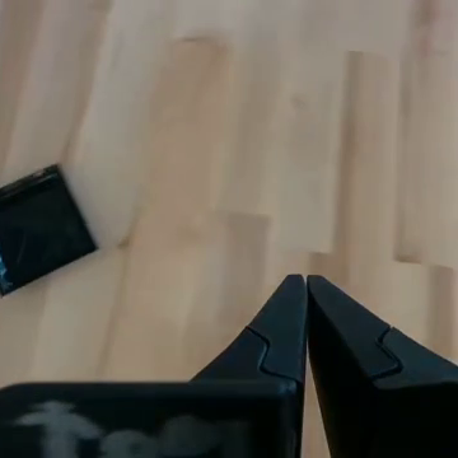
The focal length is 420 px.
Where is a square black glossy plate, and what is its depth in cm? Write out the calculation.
Position in the image: (27, 223)
Edges: (8, 186), (49, 272)
Span in pixels = √((49 - 8)² + (272 - 186)²) = 95 px
Real span ≈ 6.0 cm
Distance from the camera = focal length · real span / span in pixels = 420 · 6.0 / 95 = 26.5 cm
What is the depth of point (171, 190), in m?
0.277
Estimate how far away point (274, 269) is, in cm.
27.2
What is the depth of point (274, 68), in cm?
30.1
